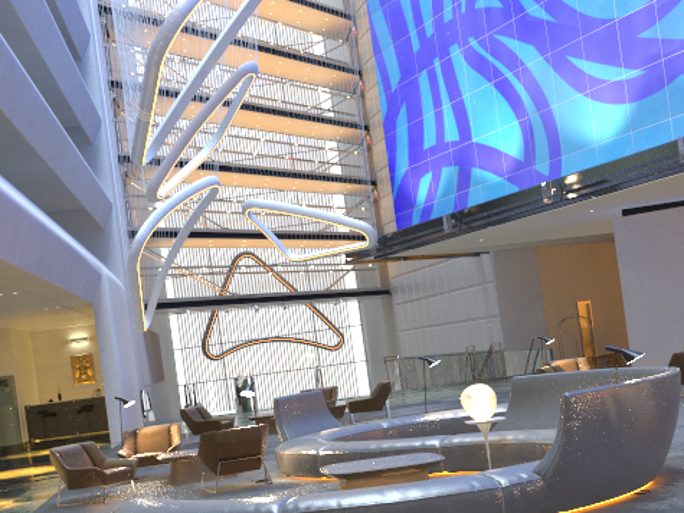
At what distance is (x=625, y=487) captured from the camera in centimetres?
1078

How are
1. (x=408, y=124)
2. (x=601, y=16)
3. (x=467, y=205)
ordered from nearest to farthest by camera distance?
(x=601, y=16) < (x=467, y=205) < (x=408, y=124)

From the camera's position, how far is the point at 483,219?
34.4m

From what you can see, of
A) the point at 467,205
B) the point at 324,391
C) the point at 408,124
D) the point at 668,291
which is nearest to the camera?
the point at 324,391

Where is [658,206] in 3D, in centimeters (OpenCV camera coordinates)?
(795, -121, 3349)

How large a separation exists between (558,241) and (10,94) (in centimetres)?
2858

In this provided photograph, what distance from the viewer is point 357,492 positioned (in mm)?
10078

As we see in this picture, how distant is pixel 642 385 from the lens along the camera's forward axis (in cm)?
1079

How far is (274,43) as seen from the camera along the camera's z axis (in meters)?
54.2

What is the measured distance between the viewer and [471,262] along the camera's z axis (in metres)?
48.5

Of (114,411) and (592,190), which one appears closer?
(592,190)

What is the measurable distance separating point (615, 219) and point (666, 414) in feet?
75.8

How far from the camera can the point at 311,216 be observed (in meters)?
38.2

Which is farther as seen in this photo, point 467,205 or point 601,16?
point 467,205

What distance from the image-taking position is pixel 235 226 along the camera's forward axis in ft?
162

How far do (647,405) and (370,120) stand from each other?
49.9 metres

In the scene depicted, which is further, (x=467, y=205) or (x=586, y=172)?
(x=467, y=205)

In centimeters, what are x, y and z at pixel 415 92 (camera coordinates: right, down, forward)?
(216, -488, 3933)

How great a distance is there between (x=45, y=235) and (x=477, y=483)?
41.4 ft

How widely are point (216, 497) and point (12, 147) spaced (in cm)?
1427

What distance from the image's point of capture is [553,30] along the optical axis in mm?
32368

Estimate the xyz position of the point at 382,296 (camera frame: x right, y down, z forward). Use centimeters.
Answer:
(183, 185, 5951)

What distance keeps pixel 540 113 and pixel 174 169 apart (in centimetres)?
1752
